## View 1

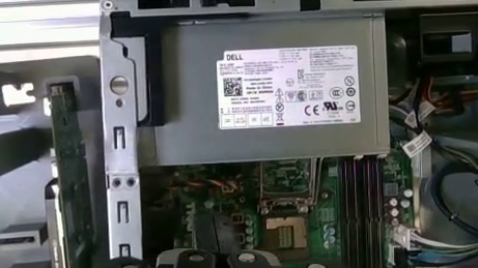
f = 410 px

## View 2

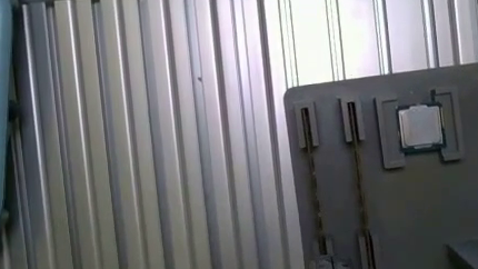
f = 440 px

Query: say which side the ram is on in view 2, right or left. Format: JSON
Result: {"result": "right"}
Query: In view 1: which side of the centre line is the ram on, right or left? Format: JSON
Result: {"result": "left"}
